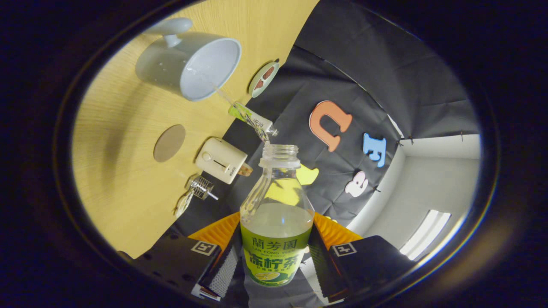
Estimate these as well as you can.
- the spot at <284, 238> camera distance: 9 cm.
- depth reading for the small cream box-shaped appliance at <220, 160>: 46 cm.
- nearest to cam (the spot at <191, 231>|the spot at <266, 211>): The spot at <266, 211>.
